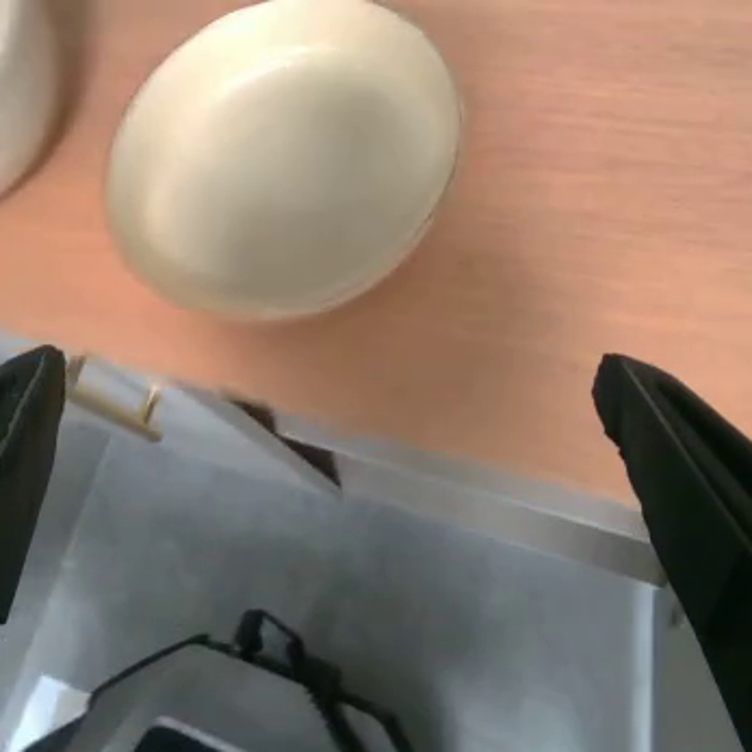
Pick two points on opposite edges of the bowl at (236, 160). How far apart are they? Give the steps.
Physical span ≈ 13.1 cm
Edges: (109, 160), (456, 160)
Span in the image = 456 − 109 = 347 px
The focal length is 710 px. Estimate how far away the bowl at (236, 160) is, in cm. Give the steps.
Depth = focal length × physical span ÷ span in the image = 710 × 13.1 ÷ 347 = 26.8 cm
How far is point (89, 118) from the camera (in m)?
0.304
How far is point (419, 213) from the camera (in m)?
0.239
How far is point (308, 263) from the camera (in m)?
0.246
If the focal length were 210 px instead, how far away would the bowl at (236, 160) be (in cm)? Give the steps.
Depth = focal length × physical span ÷ span in the image = 210 × 13.1 ÷ 347 = 7.9 cm
